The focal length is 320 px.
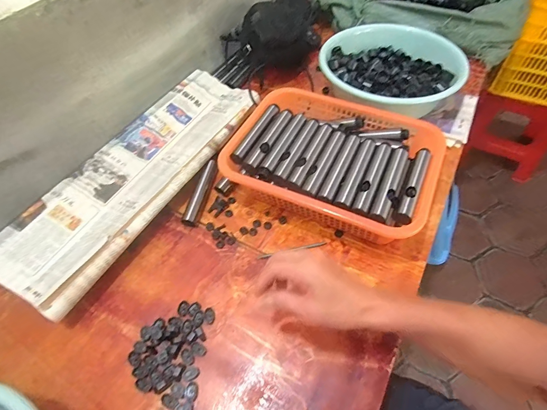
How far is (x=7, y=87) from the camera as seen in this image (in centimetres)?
45.1

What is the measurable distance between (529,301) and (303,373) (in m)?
1.062

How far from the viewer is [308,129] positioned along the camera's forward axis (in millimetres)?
559

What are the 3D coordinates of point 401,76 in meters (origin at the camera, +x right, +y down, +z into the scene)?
(0.283, -0.282, 0.679)

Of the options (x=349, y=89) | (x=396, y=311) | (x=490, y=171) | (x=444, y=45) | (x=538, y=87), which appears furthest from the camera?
(x=490, y=171)

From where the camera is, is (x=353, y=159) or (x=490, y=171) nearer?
(x=353, y=159)

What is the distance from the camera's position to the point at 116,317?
18.91 inches

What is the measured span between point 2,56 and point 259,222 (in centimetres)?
42.0

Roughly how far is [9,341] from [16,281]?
0.278 feet

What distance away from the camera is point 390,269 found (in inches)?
19.40

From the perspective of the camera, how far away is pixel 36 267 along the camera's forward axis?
49.7cm

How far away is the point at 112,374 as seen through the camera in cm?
43.1

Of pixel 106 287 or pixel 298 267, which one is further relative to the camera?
pixel 106 287

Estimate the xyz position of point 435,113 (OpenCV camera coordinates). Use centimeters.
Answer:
(36.6, -20.7, 69.1)

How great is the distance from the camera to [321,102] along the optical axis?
62.2 cm

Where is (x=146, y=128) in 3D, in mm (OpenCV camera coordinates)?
(-250, -152, 639)

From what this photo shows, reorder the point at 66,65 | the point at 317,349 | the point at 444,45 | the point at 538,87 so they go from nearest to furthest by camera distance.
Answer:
the point at 317,349
the point at 66,65
the point at 444,45
the point at 538,87

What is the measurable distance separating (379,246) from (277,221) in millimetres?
180

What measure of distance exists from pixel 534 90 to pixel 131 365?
1.305 metres

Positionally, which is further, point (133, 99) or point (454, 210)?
point (454, 210)

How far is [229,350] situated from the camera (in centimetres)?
43.8

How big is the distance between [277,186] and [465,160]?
4.050ft

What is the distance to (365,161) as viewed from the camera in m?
0.506
